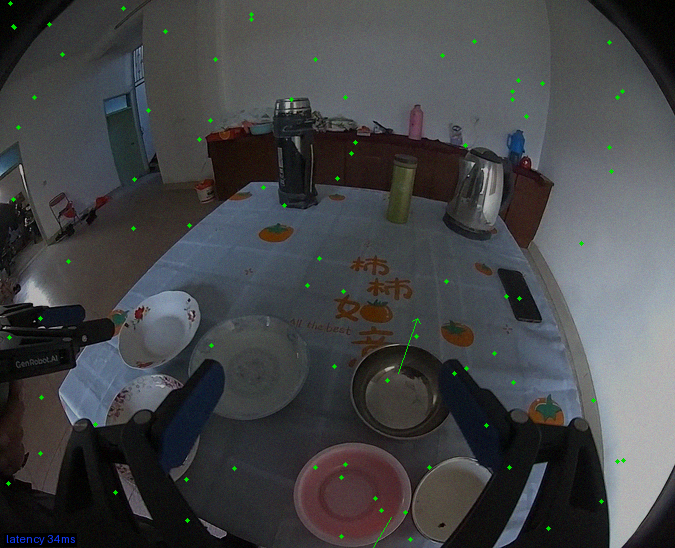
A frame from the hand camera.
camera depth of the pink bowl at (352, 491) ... 23 cm
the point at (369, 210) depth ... 73 cm
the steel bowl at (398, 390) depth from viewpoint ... 31 cm
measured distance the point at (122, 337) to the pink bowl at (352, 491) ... 45 cm
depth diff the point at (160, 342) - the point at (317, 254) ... -19 cm
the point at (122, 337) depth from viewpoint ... 35 cm
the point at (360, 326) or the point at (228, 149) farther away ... the point at (228, 149)
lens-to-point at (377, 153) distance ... 208 cm
